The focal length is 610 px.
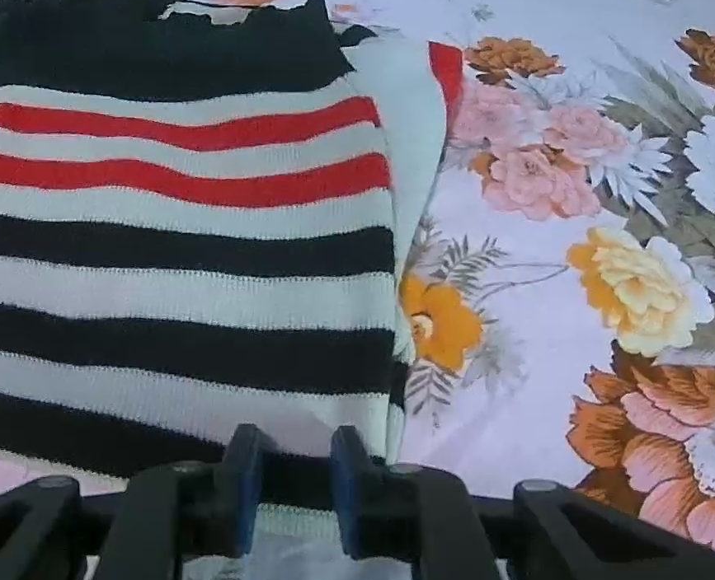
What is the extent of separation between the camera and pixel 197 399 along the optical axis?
0.546 ft

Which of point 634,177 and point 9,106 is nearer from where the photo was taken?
point 9,106

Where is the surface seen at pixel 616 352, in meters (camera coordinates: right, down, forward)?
(0.095, 0.022, 0.209)

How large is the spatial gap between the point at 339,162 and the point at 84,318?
0.351 ft

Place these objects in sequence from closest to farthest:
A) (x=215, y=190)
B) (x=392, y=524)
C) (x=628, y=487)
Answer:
1. (x=392, y=524)
2. (x=628, y=487)
3. (x=215, y=190)

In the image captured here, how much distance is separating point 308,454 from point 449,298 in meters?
0.084

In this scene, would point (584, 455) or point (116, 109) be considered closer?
point (584, 455)

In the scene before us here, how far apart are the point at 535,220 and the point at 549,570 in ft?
0.635

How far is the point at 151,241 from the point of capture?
7.81 inches

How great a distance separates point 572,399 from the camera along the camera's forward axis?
0.637 ft

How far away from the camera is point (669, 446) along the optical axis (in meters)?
0.185

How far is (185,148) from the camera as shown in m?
0.231

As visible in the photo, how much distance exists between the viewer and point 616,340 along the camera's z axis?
212 millimetres

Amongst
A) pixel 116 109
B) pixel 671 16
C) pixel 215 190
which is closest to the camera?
pixel 215 190

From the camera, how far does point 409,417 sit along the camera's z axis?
18.4 cm

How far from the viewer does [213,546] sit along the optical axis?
0.293ft

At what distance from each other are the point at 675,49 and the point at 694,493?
1.137 ft

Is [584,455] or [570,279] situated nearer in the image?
[584,455]

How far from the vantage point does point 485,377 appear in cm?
19.6

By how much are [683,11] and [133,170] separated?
1.559ft

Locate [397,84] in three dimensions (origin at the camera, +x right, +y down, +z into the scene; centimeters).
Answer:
(2.0, -9.7, 27.6)

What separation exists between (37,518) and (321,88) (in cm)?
22.2

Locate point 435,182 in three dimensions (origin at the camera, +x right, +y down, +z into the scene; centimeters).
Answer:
(3.3, -4.6, 25.6)
